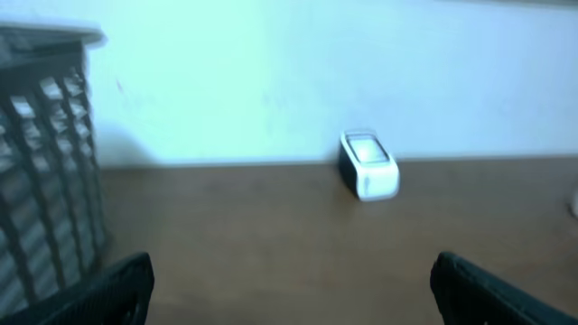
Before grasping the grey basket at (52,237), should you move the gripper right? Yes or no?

No

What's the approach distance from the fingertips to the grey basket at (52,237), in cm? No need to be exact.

13 centimeters

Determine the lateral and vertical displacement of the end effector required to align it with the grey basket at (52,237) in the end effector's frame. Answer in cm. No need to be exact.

21 centimeters left and 10 centimeters down

